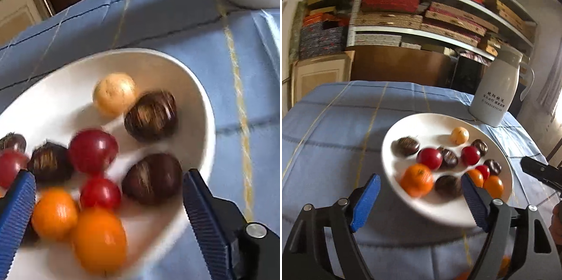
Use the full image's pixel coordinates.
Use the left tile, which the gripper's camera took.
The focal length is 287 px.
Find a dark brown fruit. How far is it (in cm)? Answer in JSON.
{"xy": [151, 178], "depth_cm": 17.8}
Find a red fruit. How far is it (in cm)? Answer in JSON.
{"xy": [93, 151], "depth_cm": 21.4}
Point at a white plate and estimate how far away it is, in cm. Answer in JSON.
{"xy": [61, 101], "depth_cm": 32.5}
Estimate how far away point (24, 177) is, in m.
0.111
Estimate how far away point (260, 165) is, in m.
0.173
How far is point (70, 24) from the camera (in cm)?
53.8
